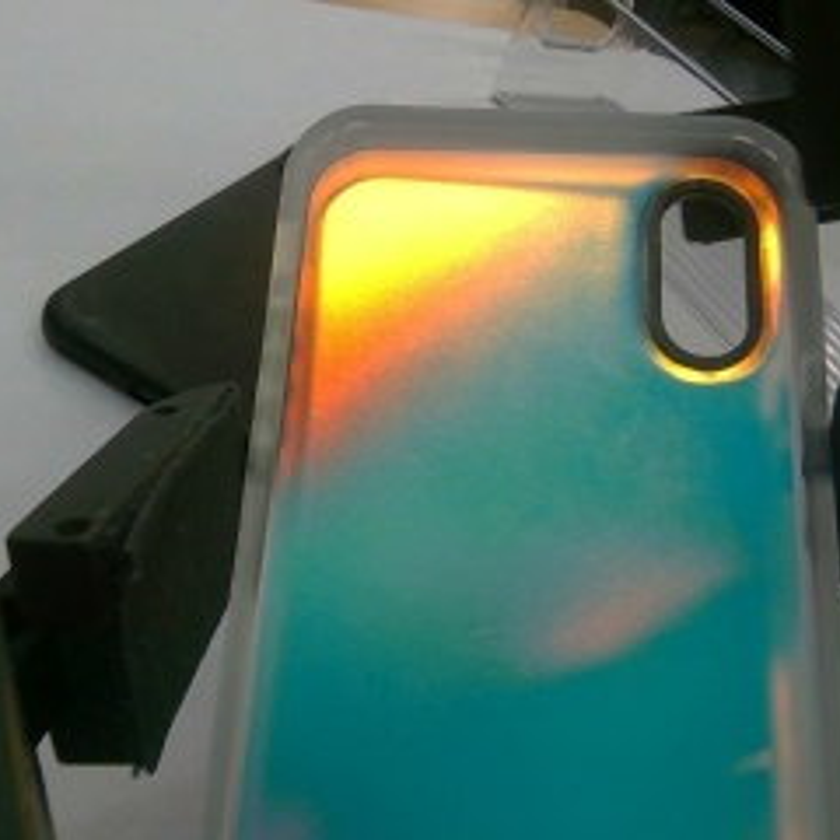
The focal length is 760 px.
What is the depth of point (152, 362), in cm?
18.6
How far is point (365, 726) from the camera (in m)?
0.080
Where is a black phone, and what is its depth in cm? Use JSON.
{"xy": [152, 320], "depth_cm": 19.5}
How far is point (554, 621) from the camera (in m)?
0.082
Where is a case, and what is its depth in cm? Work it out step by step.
Position in the image: (530, 666)
Endpoints: (249, 471), (823, 482)
Apparent size = √((823 - 249)² + (482 - 471)²) = 574 px
Actual size ≈ 6.5 cm
Distance from the camera = focal length × actual size / apparent size = 760 × 6.5 / 574 = 8.6 cm
